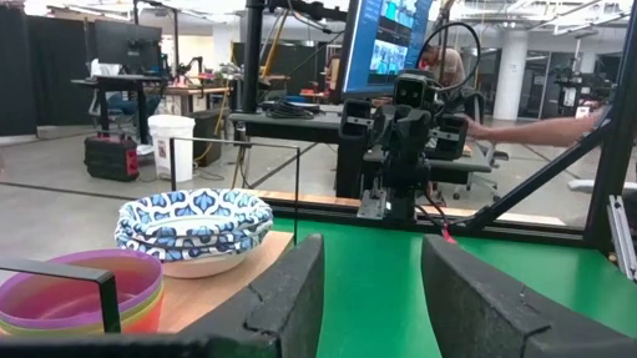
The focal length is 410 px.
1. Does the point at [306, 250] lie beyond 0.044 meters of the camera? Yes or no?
yes
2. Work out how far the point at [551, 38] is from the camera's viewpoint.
4.38 meters
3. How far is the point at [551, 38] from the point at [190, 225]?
5.02 meters
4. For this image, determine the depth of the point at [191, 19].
4.87 meters
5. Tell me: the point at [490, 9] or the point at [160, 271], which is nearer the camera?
the point at [160, 271]
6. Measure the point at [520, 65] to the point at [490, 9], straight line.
0.72 meters
